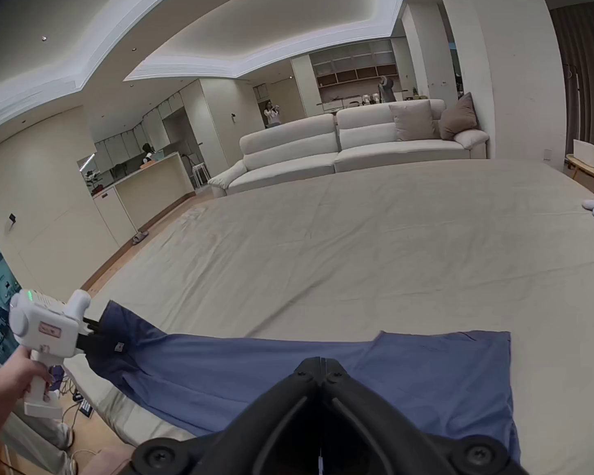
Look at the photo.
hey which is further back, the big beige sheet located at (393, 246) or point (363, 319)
The big beige sheet located at (393, 246) is the more distant one.
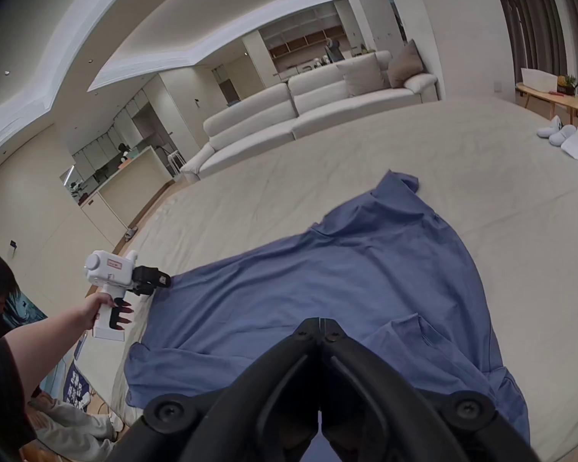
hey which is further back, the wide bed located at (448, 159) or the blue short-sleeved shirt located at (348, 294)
The wide bed is the more distant one.
